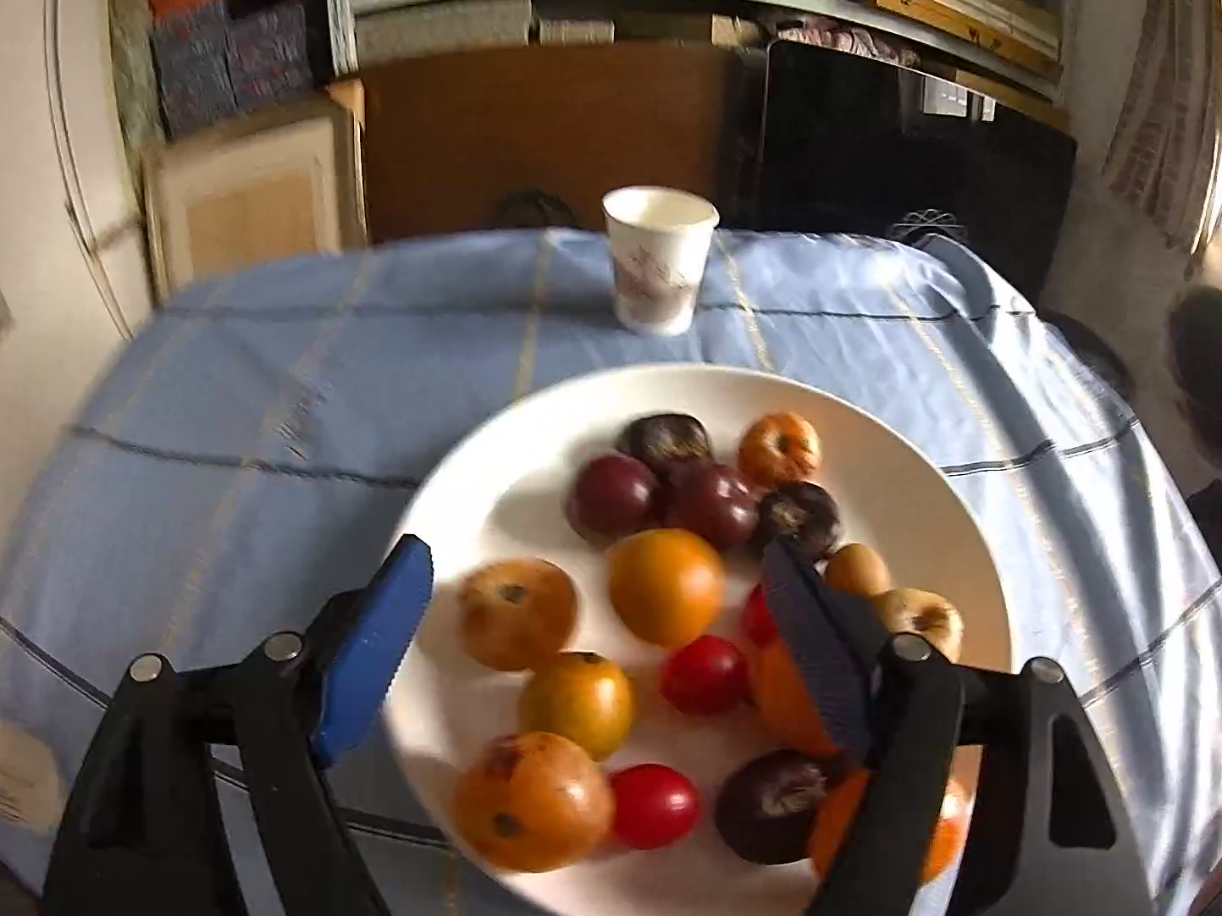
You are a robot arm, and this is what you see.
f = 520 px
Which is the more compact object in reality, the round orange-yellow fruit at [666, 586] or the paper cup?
The round orange-yellow fruit.
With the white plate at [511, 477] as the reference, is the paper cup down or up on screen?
Up.
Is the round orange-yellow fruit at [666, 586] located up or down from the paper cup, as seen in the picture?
Down.
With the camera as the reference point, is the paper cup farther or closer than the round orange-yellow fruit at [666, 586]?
Farther.
